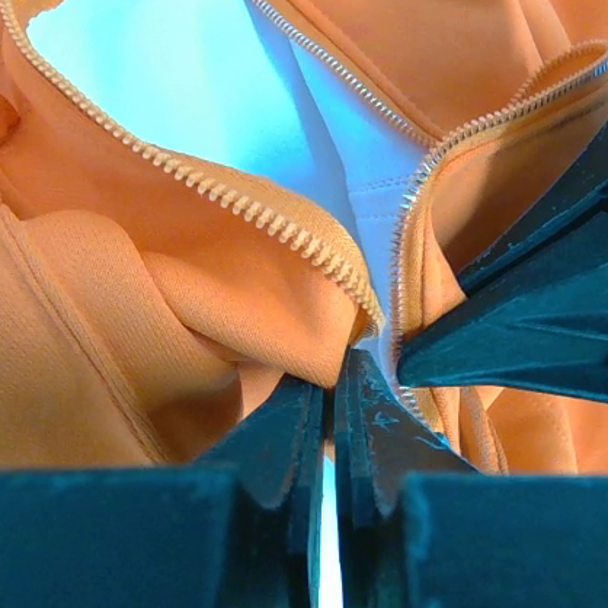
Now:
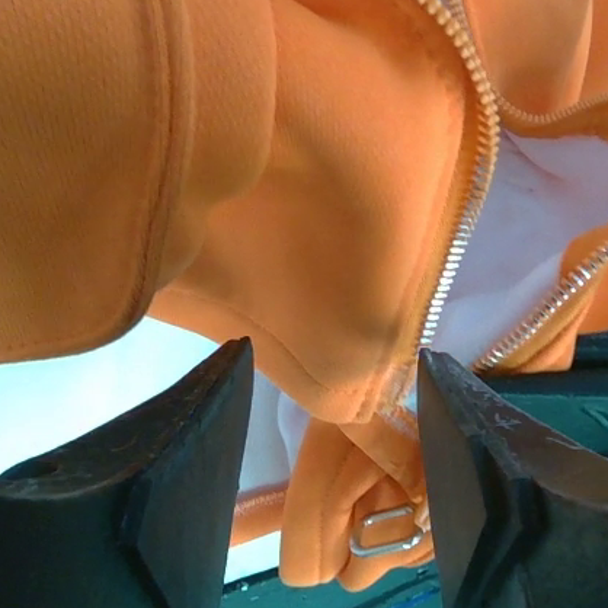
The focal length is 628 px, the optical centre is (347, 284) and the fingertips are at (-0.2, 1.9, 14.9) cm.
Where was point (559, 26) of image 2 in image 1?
[487, 42]
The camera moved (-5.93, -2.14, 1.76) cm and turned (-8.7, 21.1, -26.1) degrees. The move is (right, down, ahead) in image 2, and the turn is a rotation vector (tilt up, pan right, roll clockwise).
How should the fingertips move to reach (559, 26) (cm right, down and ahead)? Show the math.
Match in image 1: (487, 42)
Lens distortion: small
With the camera's turn undone = (487, 42) rotated by (8.7, -21.1, 26.1) degrees = (378, -20)
Parallax in x = 378 − 559 = -181 px
Pixels from centre = 378 − 347 = 31 px
Depth = (focal length × move right − pixels from centre × move ahead) ÷ parallax = (628 × (-5.93) − 31 × 1.76) ÷ (-181) = (-3724.04 − 54.56) ÷ (-181) = -3778.6 ÷ (-181) = 20.9 cm
Right of the camera = (x − centre x) × depth ÷ focal length = (559 − 347) × 20.9 ÷ 628 = 7.1 cm
Down from the camera = (y − centre y) × depth ÷ focal length = (26 − 284) × 20.9 ÷ 628 = -8.6 cm
Offset = (right, down, depth) − fingertips = (7.1, -8.6, 20.9) − (-0.2, 1.9, 14.9) = (7.3, -10.5, 6.0) cm
Is that point where the fingertips would close? no
